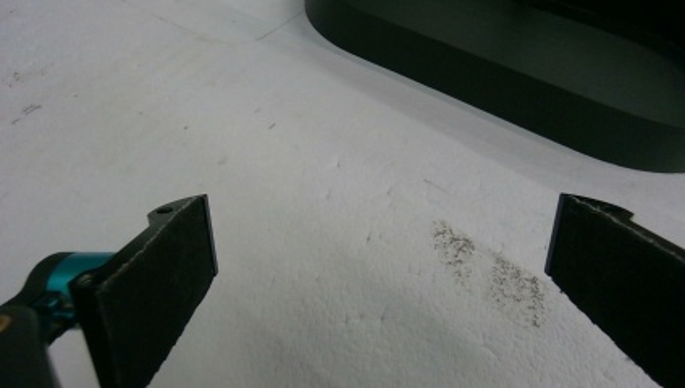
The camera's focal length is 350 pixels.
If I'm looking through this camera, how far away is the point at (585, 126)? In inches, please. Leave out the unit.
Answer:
6.9
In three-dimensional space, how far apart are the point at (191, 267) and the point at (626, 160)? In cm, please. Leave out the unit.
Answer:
20.7
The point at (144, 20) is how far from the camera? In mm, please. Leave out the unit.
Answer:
238
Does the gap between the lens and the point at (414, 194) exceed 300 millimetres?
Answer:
No
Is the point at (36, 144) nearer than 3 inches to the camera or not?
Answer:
No
